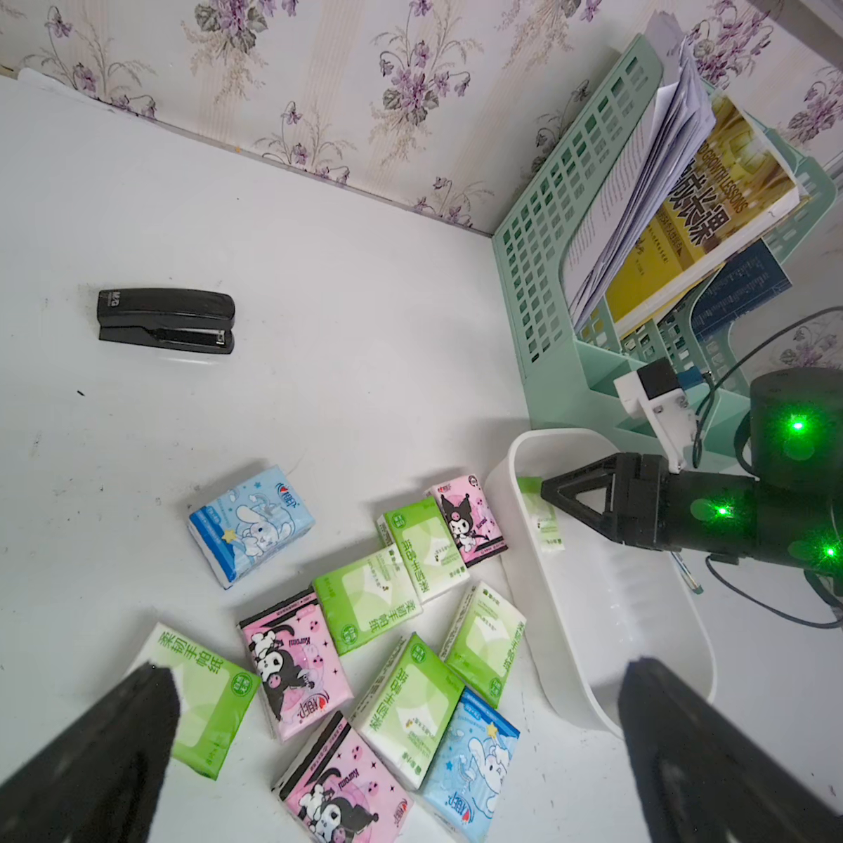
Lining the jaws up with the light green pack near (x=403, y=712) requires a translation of 1 millimeter to the right and 226 millimeters down.
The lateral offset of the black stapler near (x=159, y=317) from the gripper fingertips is 194 millimeters to the left.
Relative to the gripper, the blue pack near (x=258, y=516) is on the left.
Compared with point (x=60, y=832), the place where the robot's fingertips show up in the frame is higher.
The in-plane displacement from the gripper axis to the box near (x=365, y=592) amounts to 27 millimeters to the left and 181 millimeters down.
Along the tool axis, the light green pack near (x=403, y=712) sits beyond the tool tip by 139 millimeters.
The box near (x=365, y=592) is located 268 millimeters from the end effector's fingertips.
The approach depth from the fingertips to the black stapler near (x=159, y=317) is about 309 millimeters.
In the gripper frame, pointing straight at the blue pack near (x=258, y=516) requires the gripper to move down.
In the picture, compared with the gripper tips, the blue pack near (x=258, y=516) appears higher.
